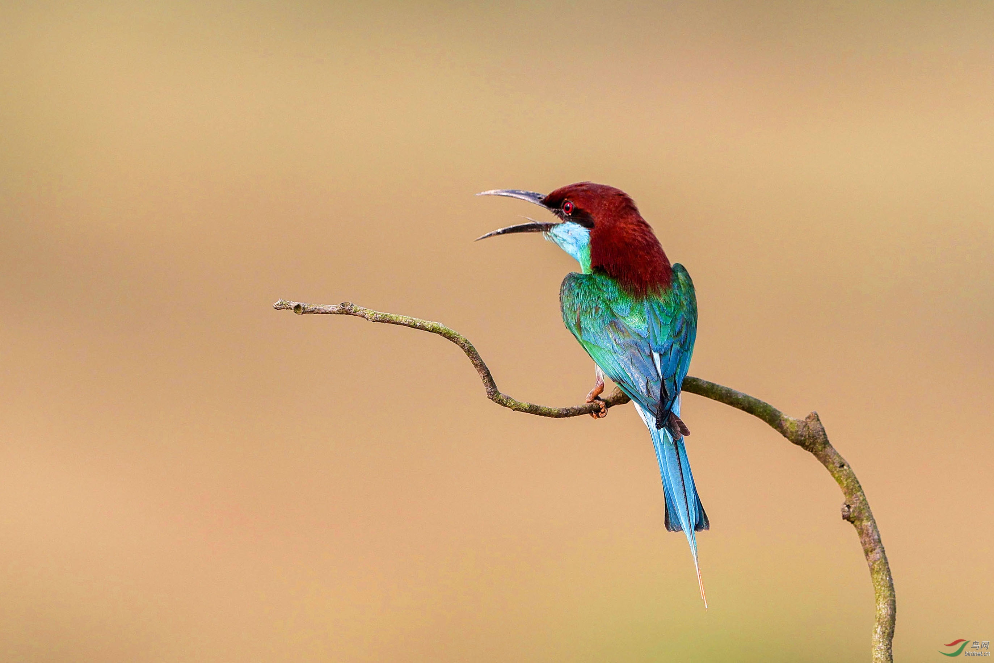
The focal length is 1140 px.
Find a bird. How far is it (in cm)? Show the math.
Position in the image: (626, 322)
Edges: (576, 185), (707, 605)
Size in the image = sqrt((707 - 576)^2 + (605 - 185)^2) = 440 px
Actual size: about 22.5 cm
Distance = focal length * actual size / size in the image = 1140 * 22.5 / 440 = 58.3 cm
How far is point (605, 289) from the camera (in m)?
0.588
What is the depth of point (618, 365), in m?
0.558
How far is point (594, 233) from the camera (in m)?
0.610
